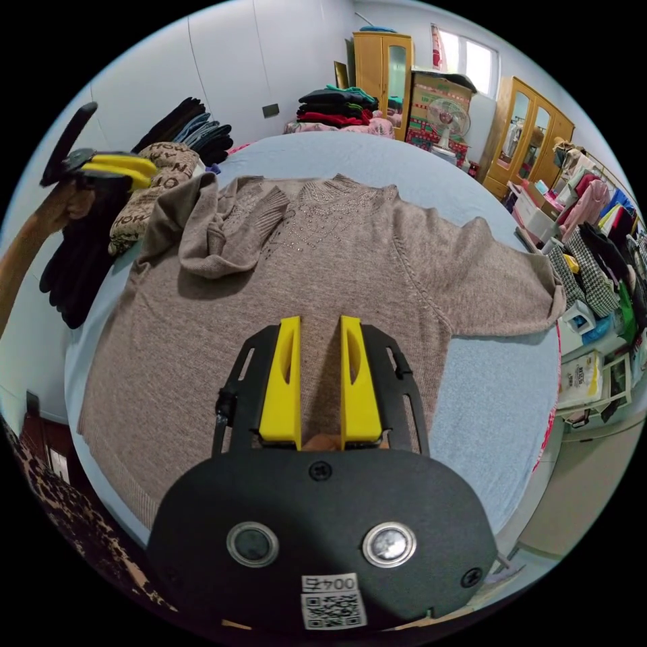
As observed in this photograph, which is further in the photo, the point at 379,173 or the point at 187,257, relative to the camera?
the point at 379,173

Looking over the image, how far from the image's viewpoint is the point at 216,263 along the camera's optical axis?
0.16m

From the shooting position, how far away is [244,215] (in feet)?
0.76

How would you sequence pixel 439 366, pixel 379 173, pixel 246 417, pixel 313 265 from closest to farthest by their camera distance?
1. pixel 246 417
2. pixel 439 366
3. pixel 313 265
4. pixel 379 173

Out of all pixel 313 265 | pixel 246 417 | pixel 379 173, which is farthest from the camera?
pixel 379 173

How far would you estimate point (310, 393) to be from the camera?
13.6cm

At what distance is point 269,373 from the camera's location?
3.20 inches

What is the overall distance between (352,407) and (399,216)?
231 mm

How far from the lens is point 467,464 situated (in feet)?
0.34

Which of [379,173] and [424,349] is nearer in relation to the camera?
[424,349]

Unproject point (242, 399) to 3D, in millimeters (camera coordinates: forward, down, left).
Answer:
(69, 29, 33)

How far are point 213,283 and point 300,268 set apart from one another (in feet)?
0.33

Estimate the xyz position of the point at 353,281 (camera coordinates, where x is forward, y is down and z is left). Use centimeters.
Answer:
(16.9, -4.5, -2.7)

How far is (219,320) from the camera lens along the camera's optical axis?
166 millimetres

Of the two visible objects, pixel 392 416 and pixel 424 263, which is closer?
pixel 392 416

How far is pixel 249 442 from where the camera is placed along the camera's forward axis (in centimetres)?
5.6

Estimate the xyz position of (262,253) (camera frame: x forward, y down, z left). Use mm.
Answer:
(194, -86, 70)

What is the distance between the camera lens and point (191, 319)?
0.17 m

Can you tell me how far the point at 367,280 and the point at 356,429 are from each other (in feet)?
0.45

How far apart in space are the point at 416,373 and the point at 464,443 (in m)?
0.08

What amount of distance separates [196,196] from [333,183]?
20.4 centimetres

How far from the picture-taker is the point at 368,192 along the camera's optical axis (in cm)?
22.8

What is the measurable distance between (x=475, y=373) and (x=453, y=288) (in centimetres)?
8.3
